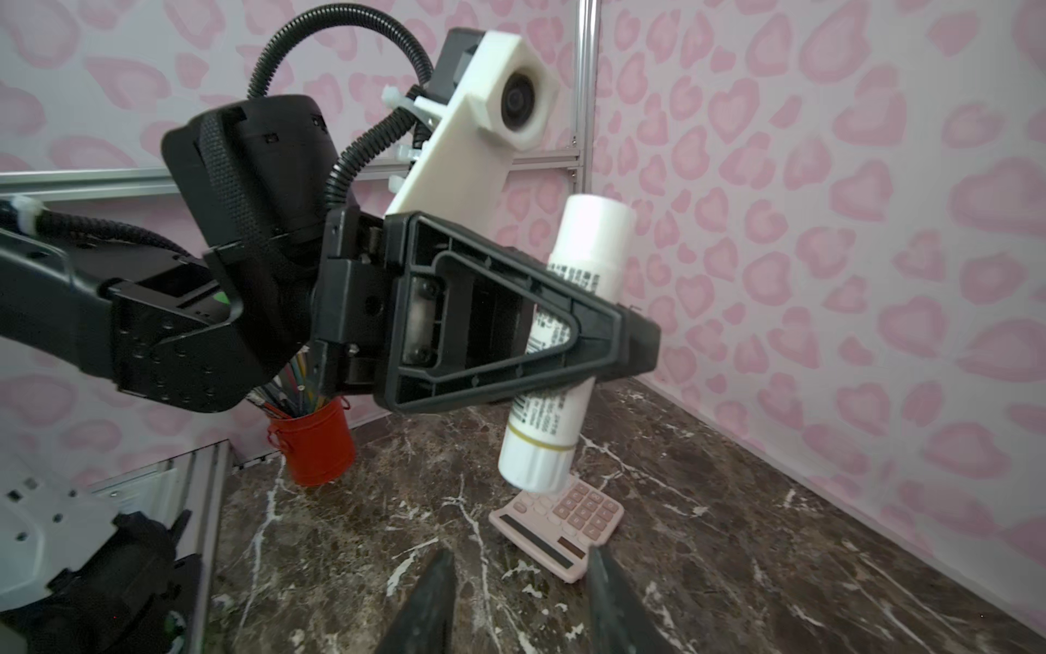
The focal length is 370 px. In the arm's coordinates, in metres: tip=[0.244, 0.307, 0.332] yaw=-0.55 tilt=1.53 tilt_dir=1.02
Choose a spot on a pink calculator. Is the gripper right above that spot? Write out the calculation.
Pink calculator: pixel (553, 525)
Spot straight below the gripper: below the picture
Gap right in the picture ≈ 0.037 m
Gap up in the picture ≈ 0.220 m
Picture right, in the arm's axes = (cos(yaw), sin(yaw)) = (cos(-0.55), sin(-0.55)) = (0.853, -0.523)
Picture up, in the arm's axes = (-sin(yaw), cos(yaw)) = (0.523, 0.853)
Move = gap right × picture right + gap up × picture up = 0.037 × (0.853, -0.523) + 0.220 × (0.523, 0.853) = (0.147, 0.168) m
Goal = tip + move = (0.244, 0.307) + (0.147, 0.168) = (0.391, 0.475) m
Distance to move = √(0.147² + 0.168²) = 0.223 m
Lined up (within 0.02 m)? 0.223 ≥ 0.02, so no
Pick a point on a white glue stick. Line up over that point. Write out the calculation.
White glue stick: pixel (597, 225)
Spot straight below the gripper: below the picture
Gap right in the picture ≈ 0.027 m
Gap up in the picture ≈ 0.053 m
Picture right, in the arm's axes = (cos(yaw), sin(yaw)) = (cos(-0.55), sin(-0.55)) = (0.853, -0.523)
Picture up, in the arm's axes = (-sin(yaw), cos(yaw)) = (0.523, 0.853)
Move = gap right × picture right + gap up × picture up = 0.027 × (0.853, -0.523) + 0.053 × (0.523, 0.853) = (0.051, 0.031) m
Goal = tip + move = (0.244, 0.307) + (0.051, 0.031) = (0.295, 0.338) m
Distance to move = √(0.051² + 0.031²) = 0.060 m
Lined up already (within 0.02 m)? 0.060 ≥ 0.02, so no
